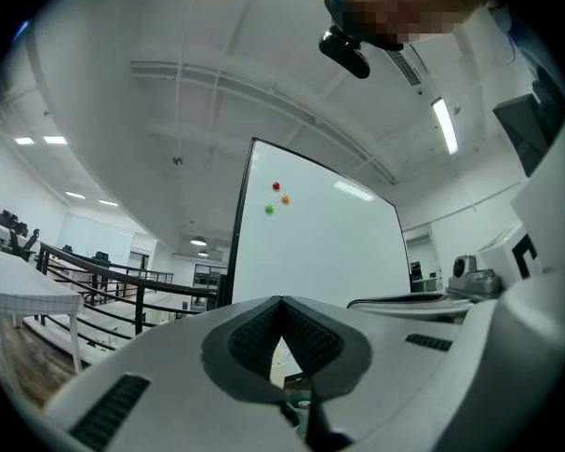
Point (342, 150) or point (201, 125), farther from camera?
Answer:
point (342, 150)
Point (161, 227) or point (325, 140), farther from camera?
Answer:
point (161, 227)
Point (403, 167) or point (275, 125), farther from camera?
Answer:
point (403, 167)
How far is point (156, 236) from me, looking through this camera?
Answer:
about 13.3 ft
